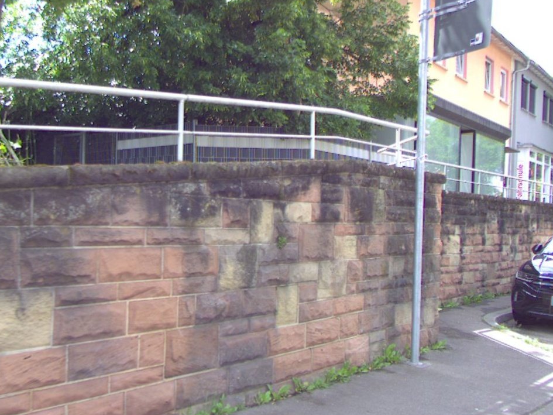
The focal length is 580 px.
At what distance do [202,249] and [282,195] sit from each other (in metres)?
0.94

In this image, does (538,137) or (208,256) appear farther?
(538,137)

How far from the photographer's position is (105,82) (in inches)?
130

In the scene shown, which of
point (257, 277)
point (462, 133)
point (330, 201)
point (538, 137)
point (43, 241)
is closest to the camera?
point (43, 241)

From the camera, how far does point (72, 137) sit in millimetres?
13869

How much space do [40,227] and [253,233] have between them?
1.74m

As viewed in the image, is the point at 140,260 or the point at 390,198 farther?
the point at 390,198

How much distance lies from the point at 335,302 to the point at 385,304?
933mm

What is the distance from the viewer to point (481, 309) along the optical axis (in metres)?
9.96

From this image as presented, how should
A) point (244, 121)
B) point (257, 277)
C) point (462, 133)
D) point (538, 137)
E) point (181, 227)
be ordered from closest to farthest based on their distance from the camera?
point (181, 227)
point (257, 277)
point (244, 121)
point (462, 133)
point (538, 137)

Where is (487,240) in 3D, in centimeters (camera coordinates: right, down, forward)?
(373, 59, 1157)

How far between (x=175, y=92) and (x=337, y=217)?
6.42 ft

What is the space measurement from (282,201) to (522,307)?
6291 mm

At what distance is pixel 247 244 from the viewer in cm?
418

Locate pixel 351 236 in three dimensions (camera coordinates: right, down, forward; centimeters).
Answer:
(64, 24, 532)

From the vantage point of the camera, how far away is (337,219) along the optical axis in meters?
5.16

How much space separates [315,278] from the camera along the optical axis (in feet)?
16.0

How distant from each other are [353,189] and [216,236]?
1756mm

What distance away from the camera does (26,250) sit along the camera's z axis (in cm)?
279

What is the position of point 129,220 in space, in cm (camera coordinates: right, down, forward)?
(-86, 8, 333)

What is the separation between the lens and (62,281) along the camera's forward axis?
295 cm

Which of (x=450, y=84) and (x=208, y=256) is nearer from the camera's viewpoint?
(x=208, y=256)

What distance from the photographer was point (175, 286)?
3630 millimetres
